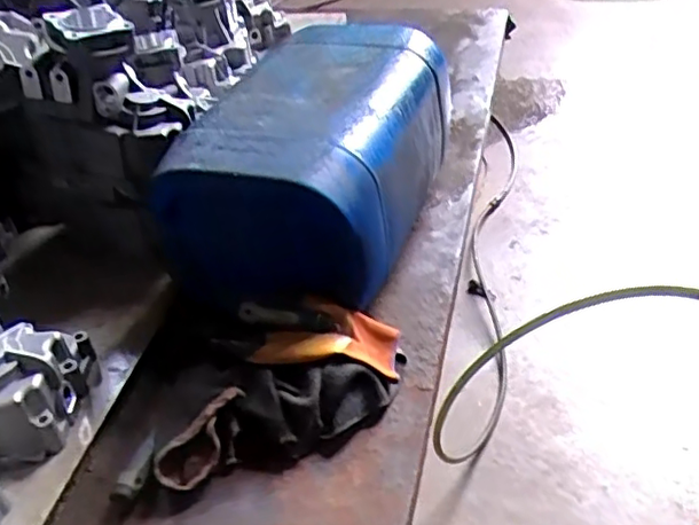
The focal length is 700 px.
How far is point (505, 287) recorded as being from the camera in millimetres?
1551

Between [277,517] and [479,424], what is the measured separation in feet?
2.254

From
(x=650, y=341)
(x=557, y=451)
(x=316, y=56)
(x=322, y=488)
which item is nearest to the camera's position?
(x=322, y=488)

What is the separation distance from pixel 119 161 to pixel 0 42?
0.636ft

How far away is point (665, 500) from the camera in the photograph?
112.4 centimetres

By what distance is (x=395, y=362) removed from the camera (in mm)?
824

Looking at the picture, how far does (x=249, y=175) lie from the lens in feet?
2.458

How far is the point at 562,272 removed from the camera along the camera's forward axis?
1648mm

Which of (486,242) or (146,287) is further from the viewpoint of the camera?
(486,242)

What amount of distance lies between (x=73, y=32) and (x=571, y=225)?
1.263m

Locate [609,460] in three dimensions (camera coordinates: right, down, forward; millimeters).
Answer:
(439, 334, 1186)

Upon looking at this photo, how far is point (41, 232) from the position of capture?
1031 millimetres

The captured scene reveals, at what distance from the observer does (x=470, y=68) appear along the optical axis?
4.737 feet

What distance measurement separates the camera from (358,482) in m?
0.716

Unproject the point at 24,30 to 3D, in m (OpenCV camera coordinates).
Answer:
(-0.418, -0.298, 0.903)

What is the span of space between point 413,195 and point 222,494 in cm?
46.1

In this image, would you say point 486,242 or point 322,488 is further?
point 486,242

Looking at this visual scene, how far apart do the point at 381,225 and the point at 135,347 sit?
1.133 feet

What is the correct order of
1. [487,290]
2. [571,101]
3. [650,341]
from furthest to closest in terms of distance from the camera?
[571,101]
[487,290]
[650,341]

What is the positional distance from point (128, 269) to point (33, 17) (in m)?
0.349

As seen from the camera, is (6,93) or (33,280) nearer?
(6,93)

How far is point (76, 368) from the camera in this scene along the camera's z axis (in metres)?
0.789

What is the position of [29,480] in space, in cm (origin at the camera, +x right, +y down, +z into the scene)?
(-33.3, 22.7, 73.0)
